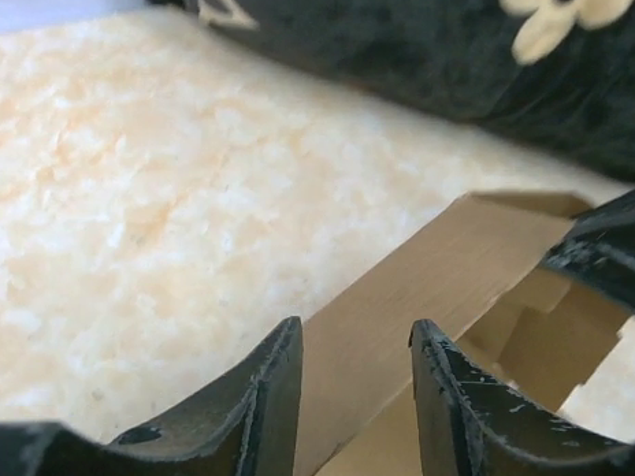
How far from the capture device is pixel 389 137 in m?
0.544

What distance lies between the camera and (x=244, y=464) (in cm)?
7.4

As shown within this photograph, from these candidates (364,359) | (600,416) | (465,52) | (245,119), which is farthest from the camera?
(245,119)

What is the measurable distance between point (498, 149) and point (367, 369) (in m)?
0.434

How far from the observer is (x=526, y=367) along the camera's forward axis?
0.350 m

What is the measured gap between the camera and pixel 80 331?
0.377 m

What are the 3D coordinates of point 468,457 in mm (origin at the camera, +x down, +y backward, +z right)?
(31, -72, 21)

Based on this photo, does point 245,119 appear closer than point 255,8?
No

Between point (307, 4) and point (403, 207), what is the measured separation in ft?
0.630

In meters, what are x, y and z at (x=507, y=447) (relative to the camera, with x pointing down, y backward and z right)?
(0.025, -0.062, 0.023)

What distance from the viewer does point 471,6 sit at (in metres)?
0.426

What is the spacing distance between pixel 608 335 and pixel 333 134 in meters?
0.315

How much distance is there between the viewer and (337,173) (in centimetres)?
50.3

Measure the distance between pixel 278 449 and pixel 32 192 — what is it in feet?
1.308

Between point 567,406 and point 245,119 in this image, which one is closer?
point 567,406

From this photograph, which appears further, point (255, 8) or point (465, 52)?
point (255, 8)

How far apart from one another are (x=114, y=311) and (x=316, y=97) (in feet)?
0.963

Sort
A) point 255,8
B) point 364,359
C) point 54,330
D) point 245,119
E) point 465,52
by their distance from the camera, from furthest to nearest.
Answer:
point 245,119, point 255,8, point 465,52, point 54,330, point 364,359

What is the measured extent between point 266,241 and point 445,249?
22.3 cm

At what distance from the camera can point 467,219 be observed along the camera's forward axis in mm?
263

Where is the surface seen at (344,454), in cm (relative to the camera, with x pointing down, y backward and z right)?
(14.9, -35.9, 1.8)

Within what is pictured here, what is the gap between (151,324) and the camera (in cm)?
38.9

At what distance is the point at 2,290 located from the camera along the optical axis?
15.11 inches
